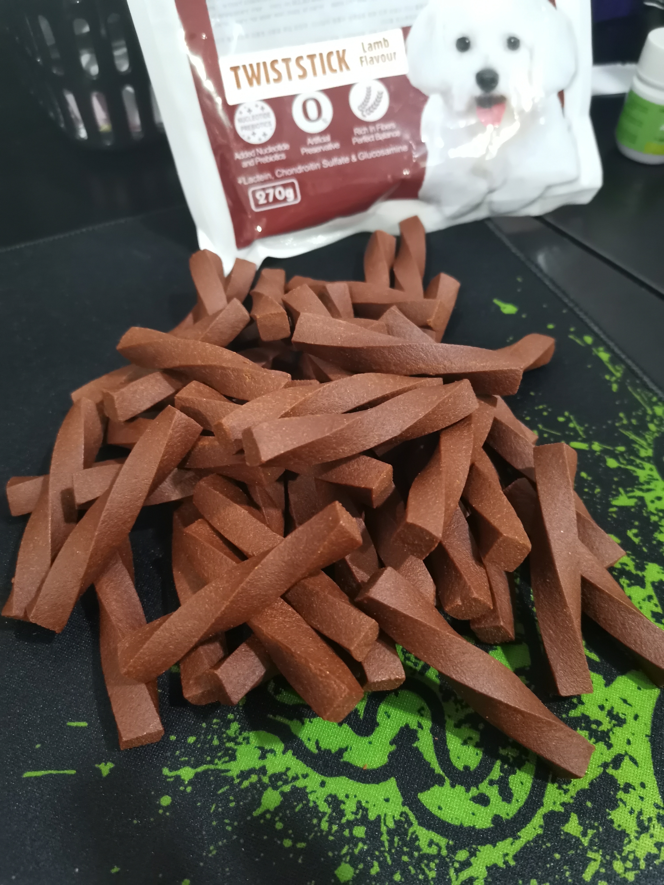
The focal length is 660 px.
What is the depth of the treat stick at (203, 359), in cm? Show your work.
Opposite edges: (123, 336), (280, 388)
Actual size ~ 6.0 cm
Size in pixels = sqrt((280 - 123)**2 + (388 - 336)**2) = 165 px
Distance from the camera = focal length * actual size / size in pixels = 660 * 6.0 / 165 = 24.0 cm
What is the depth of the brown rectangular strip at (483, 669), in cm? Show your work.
Opposite edges: (367, 580), (584, 771)
Actual size ~ 7.8 cm
Size in pixels = sqrt((584 - 367)**2 + (771 - 580)**2) = 289 px
Distance from the camera = focal length * actual size / size in pixels = 660 * 7.8 / 289 = 17.8 cm
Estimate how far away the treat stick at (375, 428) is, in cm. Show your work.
Opposite edges: (245, 453), (477, 401)
Actual size ~ 6.8 cm
Size in pixels = sqrt((477 - 245)**2 + (453 - 401)**2) = 238 px
Distance from the camera = focal length * actual size / size in pixels = 660 * 6.8 / 238 = 18.9 cm
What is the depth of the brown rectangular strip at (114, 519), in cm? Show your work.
Opposite edges: (185, 414), (36, 623)
Actual size ~ 7.8 cm
Size in pixels = sqrt((185 - 36)**2 + (623 - 414)**2) = 257 px
Distance from the camera = focal length * actual size / size in pixels = 660 * 7.8 / 257 = 20.0 cm
